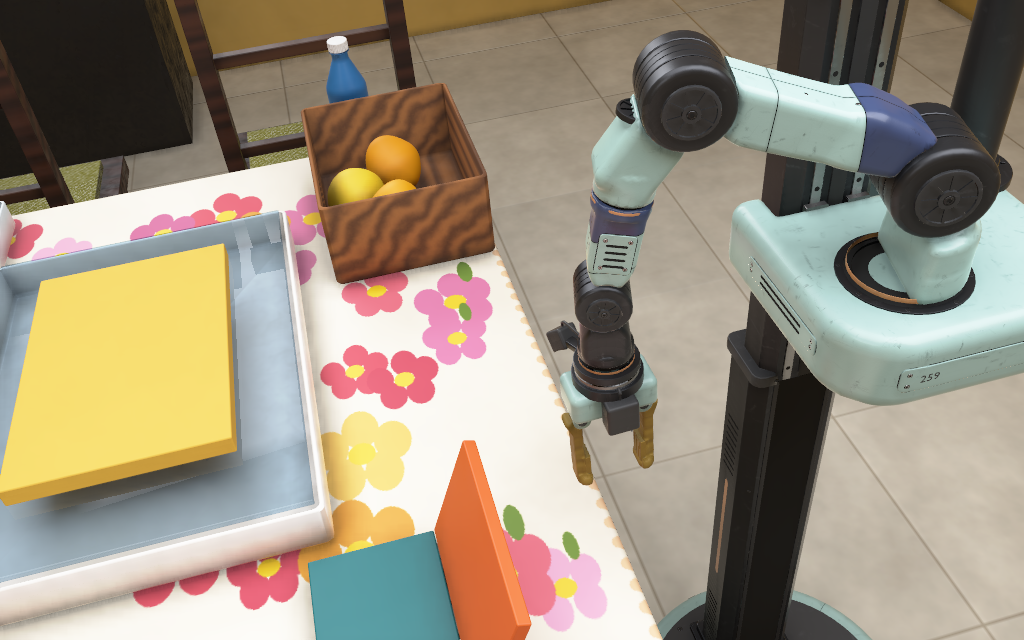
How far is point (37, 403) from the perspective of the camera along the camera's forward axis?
1144 millimetres

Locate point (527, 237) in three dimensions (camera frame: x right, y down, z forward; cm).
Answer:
(4.6, -24.3, 275.6)

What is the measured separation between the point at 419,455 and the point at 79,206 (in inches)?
35.39

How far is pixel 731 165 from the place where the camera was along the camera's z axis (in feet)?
9.722

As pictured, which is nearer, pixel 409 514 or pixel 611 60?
pixel 409 514

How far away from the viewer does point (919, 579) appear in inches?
71.34

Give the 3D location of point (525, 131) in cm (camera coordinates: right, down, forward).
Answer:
(4.6, -64.9, 322.3)

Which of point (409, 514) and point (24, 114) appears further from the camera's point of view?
point (24, 114)

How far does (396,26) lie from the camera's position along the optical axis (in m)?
1.845

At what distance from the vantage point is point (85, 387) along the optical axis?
3.802ft

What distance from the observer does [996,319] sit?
2.551ft

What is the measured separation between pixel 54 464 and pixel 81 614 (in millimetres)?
171

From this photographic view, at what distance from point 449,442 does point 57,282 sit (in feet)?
2.051

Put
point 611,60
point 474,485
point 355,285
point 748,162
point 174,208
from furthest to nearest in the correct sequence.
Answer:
point 611,60, point 748,162, point 174,208, point 355,285, point 474,485

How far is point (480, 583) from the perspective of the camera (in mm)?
882

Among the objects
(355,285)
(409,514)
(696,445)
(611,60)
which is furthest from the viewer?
(611,60)

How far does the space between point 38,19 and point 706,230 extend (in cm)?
218.2

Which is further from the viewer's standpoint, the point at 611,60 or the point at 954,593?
the point at 611,60

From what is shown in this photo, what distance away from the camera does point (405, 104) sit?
5.276ft

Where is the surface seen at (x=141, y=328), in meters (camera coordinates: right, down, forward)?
(-0.490, 0.011, 1.238)

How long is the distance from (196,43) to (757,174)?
5.837 feet

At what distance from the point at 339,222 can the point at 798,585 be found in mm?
1141

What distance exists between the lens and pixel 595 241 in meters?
0.778
